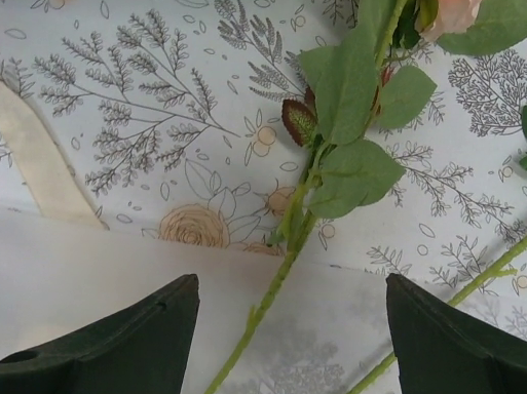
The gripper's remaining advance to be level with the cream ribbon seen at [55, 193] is 75 mm.
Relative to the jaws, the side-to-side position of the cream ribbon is 130 mm to the left.
